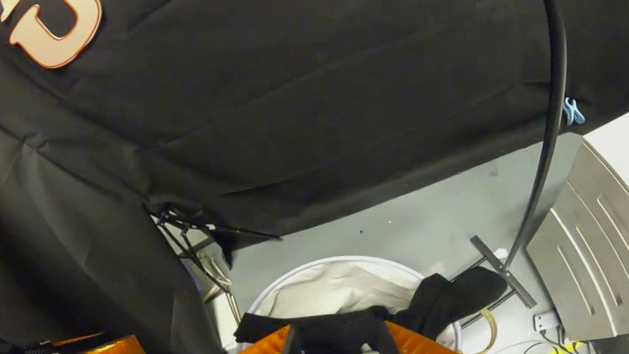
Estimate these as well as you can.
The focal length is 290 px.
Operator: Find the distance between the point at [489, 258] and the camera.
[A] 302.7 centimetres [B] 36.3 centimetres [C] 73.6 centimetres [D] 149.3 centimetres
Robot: C
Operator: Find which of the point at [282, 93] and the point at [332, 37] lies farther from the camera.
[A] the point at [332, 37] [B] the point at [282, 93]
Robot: B
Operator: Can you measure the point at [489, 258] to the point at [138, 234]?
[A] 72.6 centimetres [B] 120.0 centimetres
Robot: B
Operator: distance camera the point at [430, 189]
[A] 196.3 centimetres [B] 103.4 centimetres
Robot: B
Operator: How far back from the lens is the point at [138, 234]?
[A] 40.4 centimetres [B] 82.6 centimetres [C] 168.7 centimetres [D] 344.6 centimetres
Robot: B
